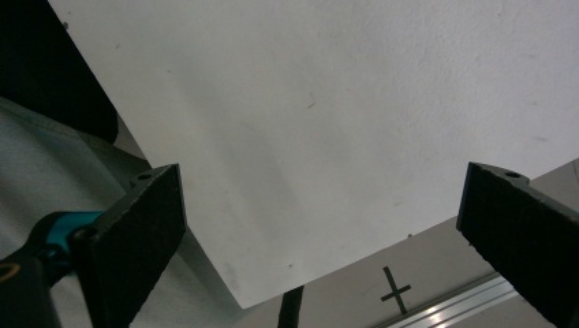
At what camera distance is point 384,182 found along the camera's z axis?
0.598 ft

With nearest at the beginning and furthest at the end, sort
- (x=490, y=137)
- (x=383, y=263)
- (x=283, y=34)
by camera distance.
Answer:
(x=283, y=34), (x=490, y=137), (x=383, y=263)

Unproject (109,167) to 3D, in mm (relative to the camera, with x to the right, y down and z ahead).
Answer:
(-158, 3, 260)

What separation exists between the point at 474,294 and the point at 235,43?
996 mm

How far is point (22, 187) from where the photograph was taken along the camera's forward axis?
20.1 cm

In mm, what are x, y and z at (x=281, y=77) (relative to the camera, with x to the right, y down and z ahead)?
(-4, -48, 165)

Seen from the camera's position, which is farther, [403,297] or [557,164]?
[403,297]

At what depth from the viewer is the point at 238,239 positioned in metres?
0.184

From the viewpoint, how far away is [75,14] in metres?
0.151

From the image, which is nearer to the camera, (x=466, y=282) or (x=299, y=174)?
(x=299, y=174)

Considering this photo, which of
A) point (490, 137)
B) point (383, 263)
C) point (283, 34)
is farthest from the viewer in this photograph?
point (383, 263)

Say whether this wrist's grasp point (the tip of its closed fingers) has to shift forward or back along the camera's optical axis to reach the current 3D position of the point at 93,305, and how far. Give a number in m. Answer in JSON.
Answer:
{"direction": "back", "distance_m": 0.053}

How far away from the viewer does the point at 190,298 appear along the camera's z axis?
8.74 inches

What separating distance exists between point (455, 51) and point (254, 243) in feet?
0.539

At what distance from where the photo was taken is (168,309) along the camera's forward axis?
21.4cm

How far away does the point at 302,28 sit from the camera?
0.524ft

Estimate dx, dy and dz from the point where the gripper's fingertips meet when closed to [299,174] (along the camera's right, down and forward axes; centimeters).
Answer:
(-0.2, 0.0, 6.5)

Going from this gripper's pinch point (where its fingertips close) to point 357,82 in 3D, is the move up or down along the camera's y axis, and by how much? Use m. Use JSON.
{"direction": "up", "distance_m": 0.052}

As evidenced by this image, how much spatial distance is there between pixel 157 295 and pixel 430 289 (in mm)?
866

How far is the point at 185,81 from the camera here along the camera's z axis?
0.162 m

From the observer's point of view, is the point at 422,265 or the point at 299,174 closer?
the point at 299,174

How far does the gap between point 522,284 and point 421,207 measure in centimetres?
11.6

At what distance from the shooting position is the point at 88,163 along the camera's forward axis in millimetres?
252

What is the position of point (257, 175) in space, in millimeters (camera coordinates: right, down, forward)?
(-19, 7, 176)

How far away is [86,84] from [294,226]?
0.780 feet

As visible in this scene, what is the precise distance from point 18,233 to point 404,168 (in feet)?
0.815

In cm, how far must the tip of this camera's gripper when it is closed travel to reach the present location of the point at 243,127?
7.2
